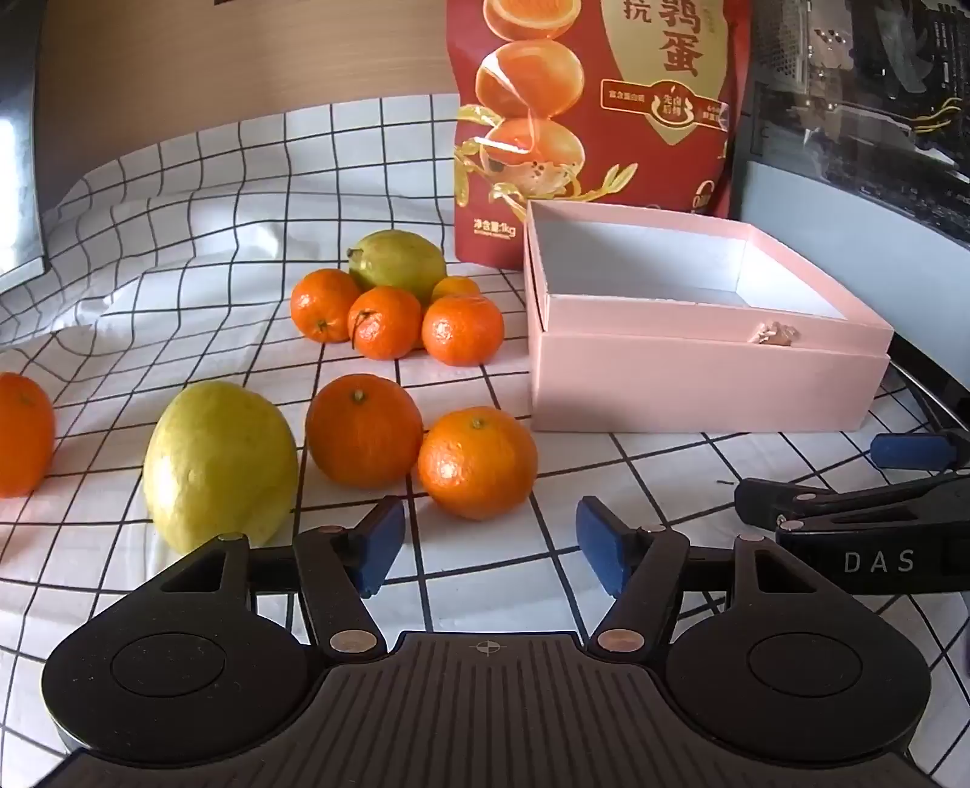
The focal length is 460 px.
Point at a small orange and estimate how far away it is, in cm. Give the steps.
Position in the image: (479, 458)
Edges: (423, 444), (534, 481)
Size in pixels = sqrt((534 - 423)^2 + (481 - 444)^2) = 117 px
Actual size: about 4.2 cm
Distance from the camera = focal length * actual size / size in pixels = 460 * 4.2 / 117 = 16.5 cm
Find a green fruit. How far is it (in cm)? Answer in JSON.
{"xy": [220, 460], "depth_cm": 12.8}
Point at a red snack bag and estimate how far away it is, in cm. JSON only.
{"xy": [587, 99], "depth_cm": 29.1}
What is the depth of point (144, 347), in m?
0.298
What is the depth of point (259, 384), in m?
0.248
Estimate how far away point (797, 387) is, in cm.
18.9
